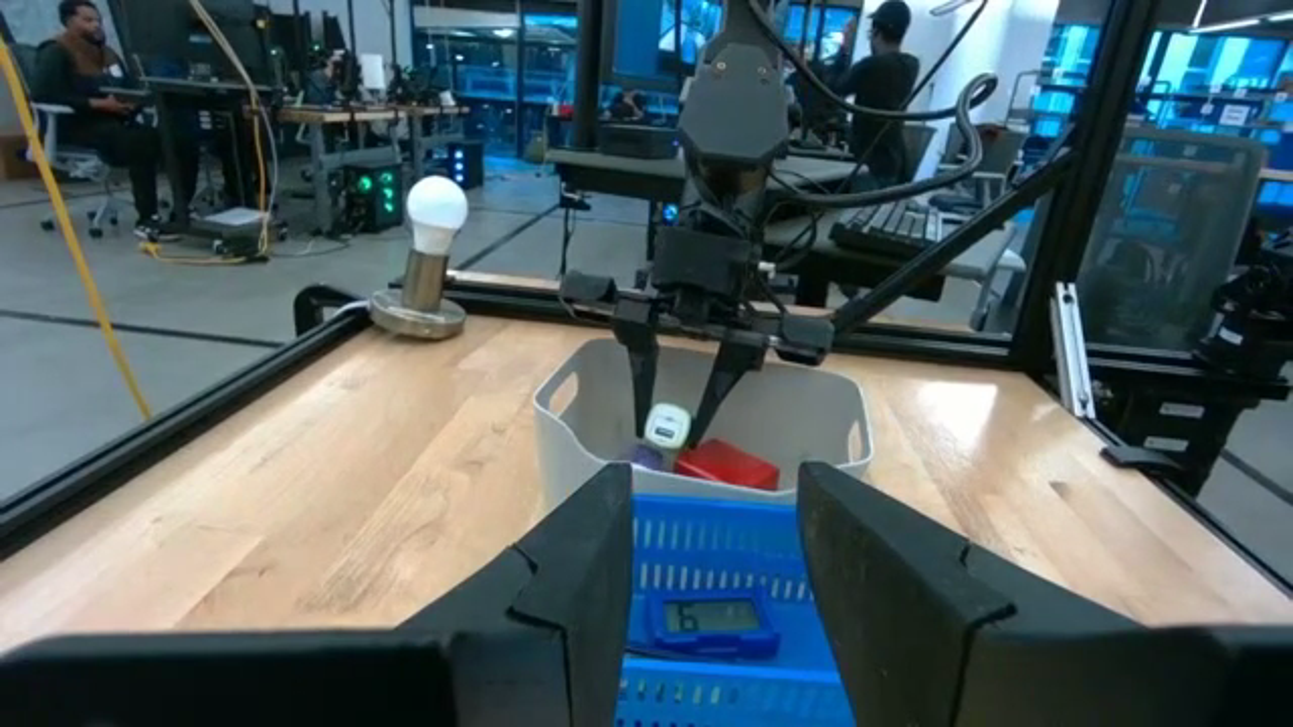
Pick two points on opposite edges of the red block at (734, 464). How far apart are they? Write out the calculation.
True span ≈ 6.3 cm
Edges: (684, 454), (779, 473)
Apparent span = √((779 − 684)² + (473 − 454)²) = 97 px
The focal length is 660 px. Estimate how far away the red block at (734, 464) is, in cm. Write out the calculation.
Distance = focal length × true span ÷ apparent span = 660 × 6.3 ÷ 97 = 42.9 cm
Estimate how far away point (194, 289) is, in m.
3.224
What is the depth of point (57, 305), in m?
2.867
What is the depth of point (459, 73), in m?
4.964
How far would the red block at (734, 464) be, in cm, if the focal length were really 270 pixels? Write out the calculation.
Distance = focal length × true span ÷ apparent span = 270 × 6.3 ÷ 97 = 17.5 cm
